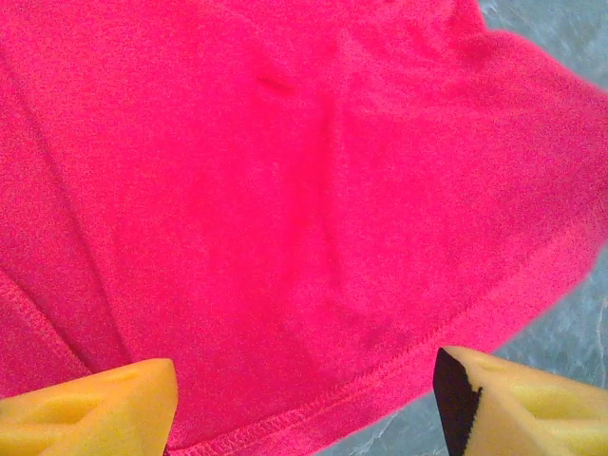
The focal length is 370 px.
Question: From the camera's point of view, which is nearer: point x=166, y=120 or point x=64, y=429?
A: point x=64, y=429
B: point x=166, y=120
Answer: A: point x=64, y=429

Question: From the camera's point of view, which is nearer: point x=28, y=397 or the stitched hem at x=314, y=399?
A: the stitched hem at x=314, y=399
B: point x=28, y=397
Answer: B: point x=28, y=397

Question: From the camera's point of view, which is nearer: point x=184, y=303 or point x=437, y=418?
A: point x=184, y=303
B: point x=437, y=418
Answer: A: point x=184, y=303

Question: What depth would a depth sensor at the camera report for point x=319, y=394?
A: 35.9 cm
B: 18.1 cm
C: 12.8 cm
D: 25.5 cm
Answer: B: 18.1 cm

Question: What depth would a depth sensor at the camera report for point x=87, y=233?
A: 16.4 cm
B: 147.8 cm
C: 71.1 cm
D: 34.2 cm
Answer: A: 16.4 cm

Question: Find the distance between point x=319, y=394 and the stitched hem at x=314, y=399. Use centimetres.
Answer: 0.3 cm

